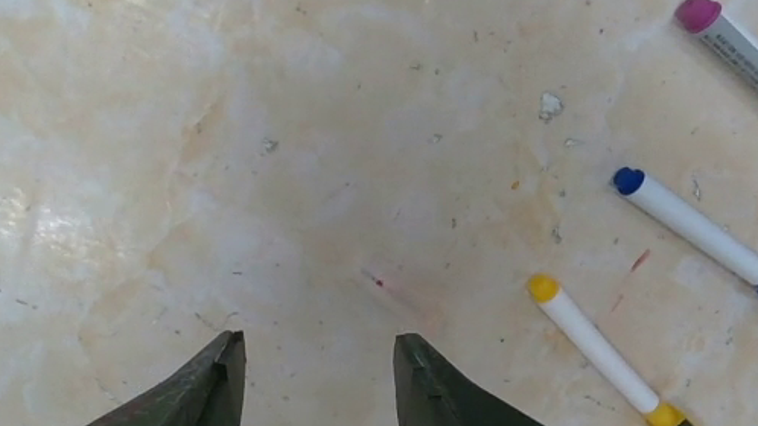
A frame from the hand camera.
<question>In this wrist-cam shot, is the short yellow-ended pen located at (662, 417) on the left or the right side of the fingers?</question>
<answer>right</answer>
<question>How far in front of the end effector tip, along its axis, is the short yellow-ended pen located at (662, 417)? Use cm. Number only.</question>
<answer>1.7</answer>
